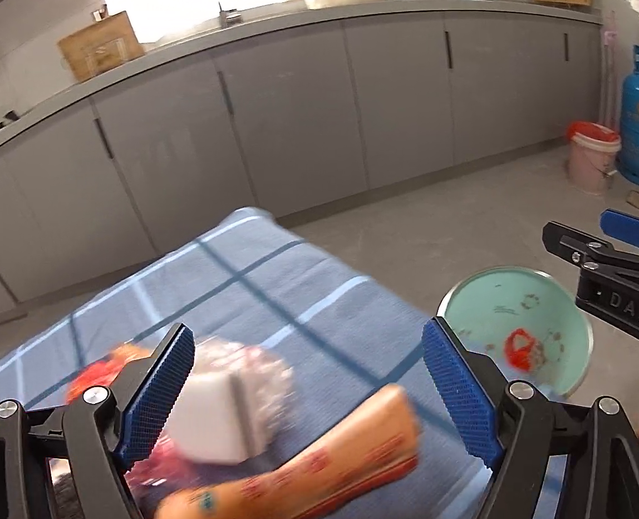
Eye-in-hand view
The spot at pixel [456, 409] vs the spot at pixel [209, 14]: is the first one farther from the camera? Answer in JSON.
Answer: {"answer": false}
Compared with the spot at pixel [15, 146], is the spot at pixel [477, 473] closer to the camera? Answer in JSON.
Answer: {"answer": true}
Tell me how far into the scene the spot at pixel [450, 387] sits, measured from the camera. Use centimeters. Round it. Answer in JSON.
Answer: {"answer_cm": 9}
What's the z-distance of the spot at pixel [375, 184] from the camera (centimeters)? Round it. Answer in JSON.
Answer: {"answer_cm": 131}
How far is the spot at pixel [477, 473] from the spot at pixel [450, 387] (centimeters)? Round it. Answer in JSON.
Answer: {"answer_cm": 15}
